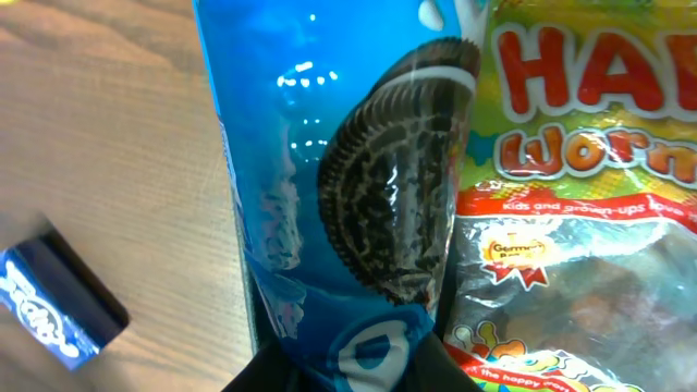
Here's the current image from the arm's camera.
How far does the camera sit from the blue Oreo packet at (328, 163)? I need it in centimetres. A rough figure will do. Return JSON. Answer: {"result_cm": 5}
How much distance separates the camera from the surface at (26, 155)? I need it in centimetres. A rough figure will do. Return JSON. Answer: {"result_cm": 20}
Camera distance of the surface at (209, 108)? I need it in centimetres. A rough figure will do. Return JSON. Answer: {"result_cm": 16}
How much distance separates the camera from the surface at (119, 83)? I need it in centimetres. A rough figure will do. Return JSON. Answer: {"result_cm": 17}
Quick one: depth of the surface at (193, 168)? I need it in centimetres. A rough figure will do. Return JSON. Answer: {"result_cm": 17}
